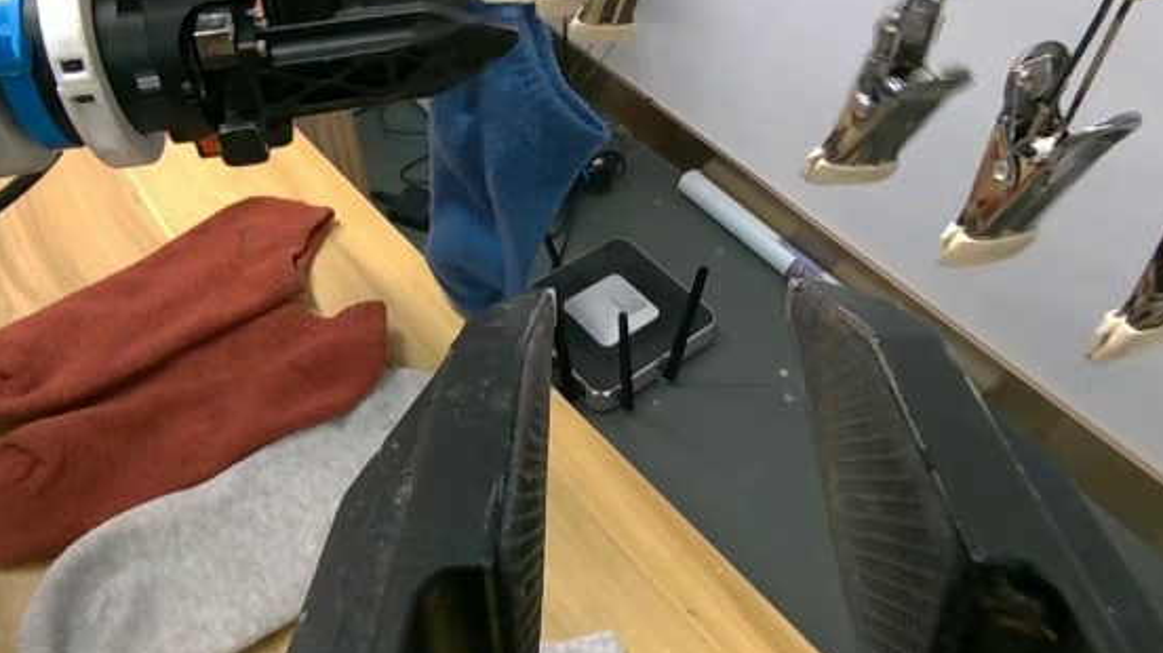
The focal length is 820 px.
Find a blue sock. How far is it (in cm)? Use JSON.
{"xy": [515, 135], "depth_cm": 30.0}
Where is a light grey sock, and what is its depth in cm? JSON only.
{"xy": [188, 578], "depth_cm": 31.7}
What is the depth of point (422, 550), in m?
0.061
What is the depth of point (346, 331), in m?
0.398
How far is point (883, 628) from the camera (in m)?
0.073
